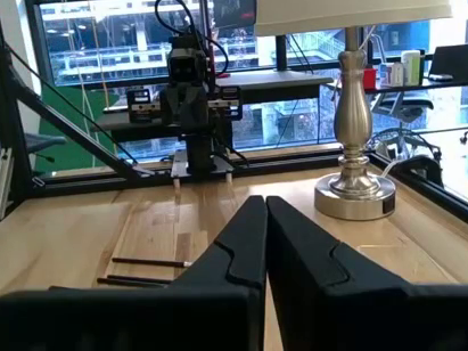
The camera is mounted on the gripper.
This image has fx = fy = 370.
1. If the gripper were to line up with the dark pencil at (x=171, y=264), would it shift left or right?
Going by the photo, left.
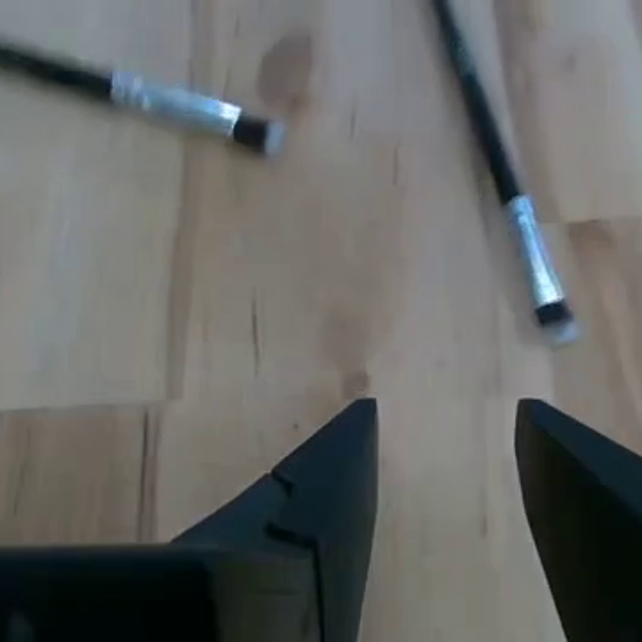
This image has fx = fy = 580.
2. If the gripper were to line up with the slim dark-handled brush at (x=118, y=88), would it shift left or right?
Going by the photo, left.
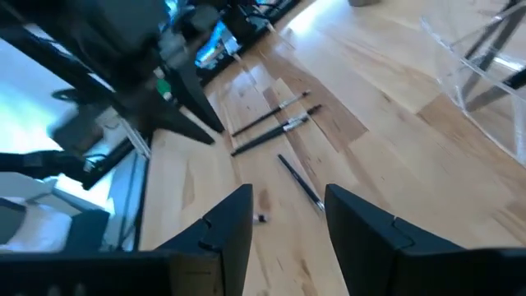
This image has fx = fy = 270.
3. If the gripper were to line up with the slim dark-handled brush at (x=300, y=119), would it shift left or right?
Going by the photo, right.
